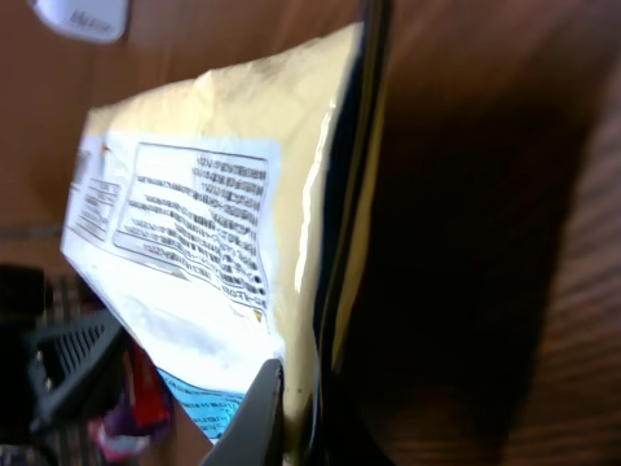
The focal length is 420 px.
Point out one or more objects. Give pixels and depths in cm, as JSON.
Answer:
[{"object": "printed label", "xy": [199, 194], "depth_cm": 11.7}]

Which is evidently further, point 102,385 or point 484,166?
point 102,385

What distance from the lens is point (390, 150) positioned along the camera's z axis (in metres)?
0.107

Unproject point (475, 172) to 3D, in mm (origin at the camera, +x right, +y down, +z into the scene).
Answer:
(34, -12, 87)

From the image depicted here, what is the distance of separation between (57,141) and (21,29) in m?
0.229

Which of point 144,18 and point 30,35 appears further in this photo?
point 30,35

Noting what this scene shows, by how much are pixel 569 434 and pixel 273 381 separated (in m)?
0.054

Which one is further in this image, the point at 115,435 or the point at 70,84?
the point at 70,84

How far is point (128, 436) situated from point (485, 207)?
36.2 cm

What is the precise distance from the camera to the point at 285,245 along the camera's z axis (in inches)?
3.47

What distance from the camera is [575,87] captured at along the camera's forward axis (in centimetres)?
7.0

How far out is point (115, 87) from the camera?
431mm

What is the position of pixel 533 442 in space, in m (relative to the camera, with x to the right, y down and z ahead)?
(0.043, 0.040, 0.081)

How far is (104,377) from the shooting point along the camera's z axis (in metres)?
0.285

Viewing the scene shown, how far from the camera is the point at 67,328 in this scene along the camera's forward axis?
10.98 inches

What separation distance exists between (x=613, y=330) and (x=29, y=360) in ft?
1.054

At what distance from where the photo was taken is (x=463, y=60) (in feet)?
0.285

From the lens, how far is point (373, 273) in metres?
0.117
